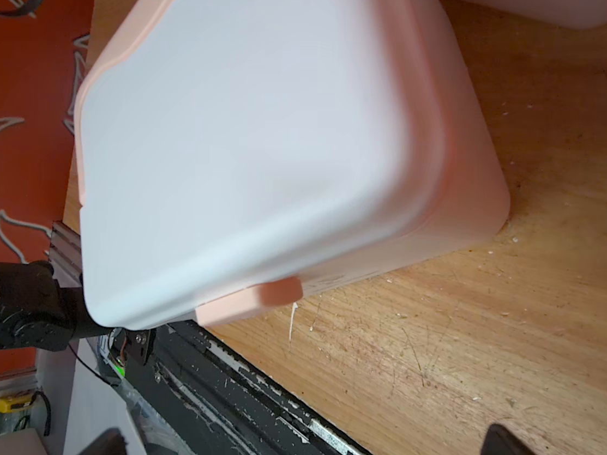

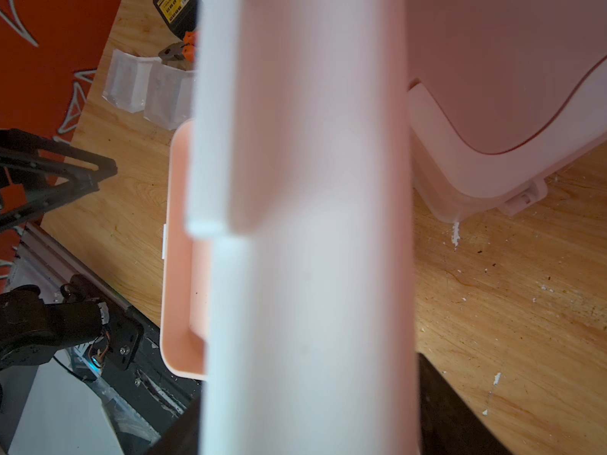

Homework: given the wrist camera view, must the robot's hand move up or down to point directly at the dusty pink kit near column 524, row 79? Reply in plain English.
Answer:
Shift up.
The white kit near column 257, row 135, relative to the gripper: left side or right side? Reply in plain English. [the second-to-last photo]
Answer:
Left.
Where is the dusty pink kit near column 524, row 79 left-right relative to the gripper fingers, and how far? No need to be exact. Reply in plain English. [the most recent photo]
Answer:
105 millimeters to the right to line up with the dusty pink kit near column 524, row 79.
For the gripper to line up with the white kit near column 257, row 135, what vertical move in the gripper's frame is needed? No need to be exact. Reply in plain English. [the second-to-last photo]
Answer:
That's 62 millimeters up, gripper frame.
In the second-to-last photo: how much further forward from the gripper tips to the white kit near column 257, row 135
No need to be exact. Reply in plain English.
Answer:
61 millimeters ahead.
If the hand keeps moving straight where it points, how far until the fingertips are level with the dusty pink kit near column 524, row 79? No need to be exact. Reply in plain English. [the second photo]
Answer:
Something like 95 millimeters.
